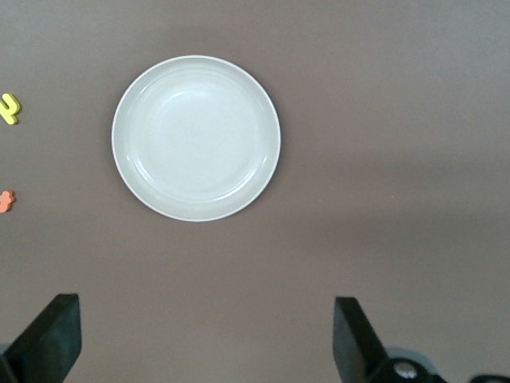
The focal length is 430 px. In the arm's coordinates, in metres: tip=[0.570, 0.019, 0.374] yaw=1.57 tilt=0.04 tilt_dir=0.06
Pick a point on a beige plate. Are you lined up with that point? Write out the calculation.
Beige plate: at (194, 137)
Where the gripper would land: (226, 151)
Offset right in the picture ≈ -0.039 m
Offset up in the picture ≈ 0.018 m
Picture right, in the arm's axes = (cos(yaw), sin(yaw)) = (cos(1.57), sin(1.57)) = (0.001, 1.000)
Picture up, in the arm's axes = (-sin(yaw), cos(yaw)) = (-1.000, 0.001)
Move = offset right * picture right + offset up * picture up = -0.039 * (0.001, 1.000) + 0.018 * (-1.000, 0.001) = (-0.018, -0.039) m
Target = tip + move = (0.570, 0.019) + (-0.018, -0.039) = (0.552, -0.020) m
Length of the move = sqrt((-0.018)^2 + (-0.039)^2) = 0.043 m
Lined up (within 0.02 m)? 0.043 >= 0.02, so no
